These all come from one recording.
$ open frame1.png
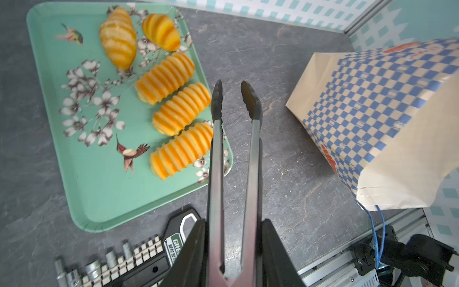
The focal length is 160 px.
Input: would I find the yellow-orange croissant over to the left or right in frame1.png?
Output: Left
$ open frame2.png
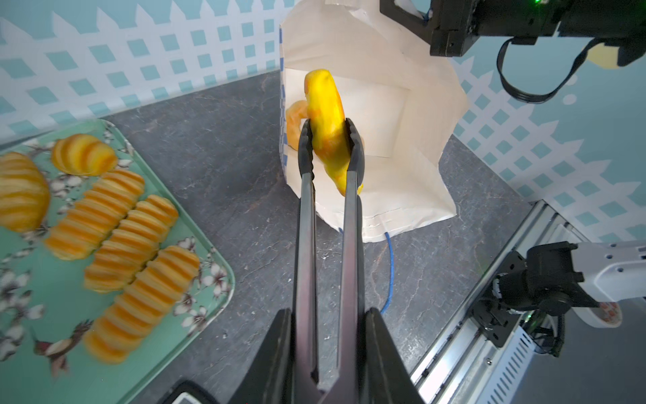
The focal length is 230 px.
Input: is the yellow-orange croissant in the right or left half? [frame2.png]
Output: Left
